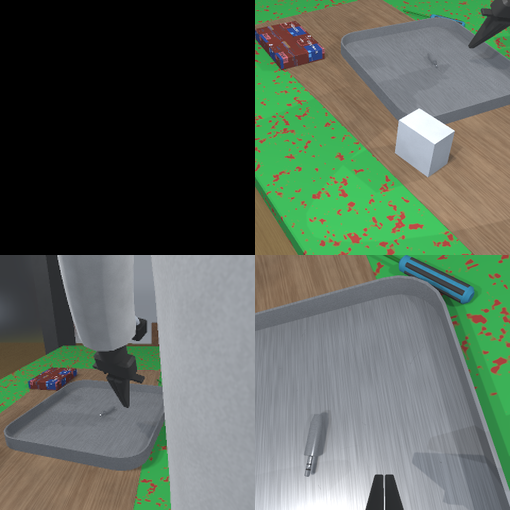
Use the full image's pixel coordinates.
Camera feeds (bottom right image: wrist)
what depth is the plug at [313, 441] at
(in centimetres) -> 16.8 centimetres
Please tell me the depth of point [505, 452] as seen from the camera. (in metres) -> 0.155 metres
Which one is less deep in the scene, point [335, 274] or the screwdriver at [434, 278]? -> the screwdriver at [434, 278]
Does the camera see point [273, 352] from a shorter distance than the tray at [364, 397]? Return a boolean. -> false
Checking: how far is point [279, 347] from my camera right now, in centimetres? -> 21.8 centimetres
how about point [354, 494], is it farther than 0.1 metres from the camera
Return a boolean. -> true
